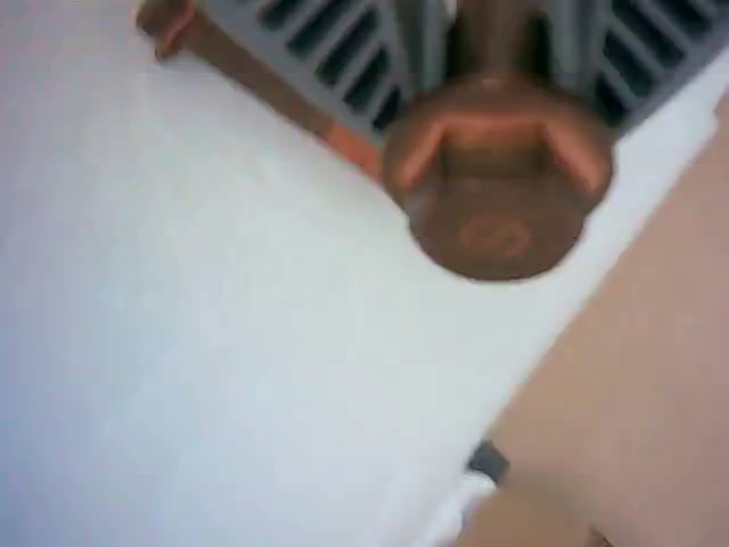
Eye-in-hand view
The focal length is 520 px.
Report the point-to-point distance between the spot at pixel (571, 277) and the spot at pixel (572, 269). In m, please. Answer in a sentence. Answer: The spot at pixel (571, 277) and the spot at pixel (572, 269) sit about 0.004 metres from each other.
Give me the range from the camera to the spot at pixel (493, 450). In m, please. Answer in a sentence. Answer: The estimated depth of the spot at pixel (493, 450) from the camera is 0.238 metres.
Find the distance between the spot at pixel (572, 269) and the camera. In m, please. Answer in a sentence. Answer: In camera coordinates, the spot at pixel (572, 269) has a depth of 0.231 metres.
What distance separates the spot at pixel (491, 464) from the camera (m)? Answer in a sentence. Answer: Looking through the camera, the spot at pixel (491, 464) is about 0.238 metres away.
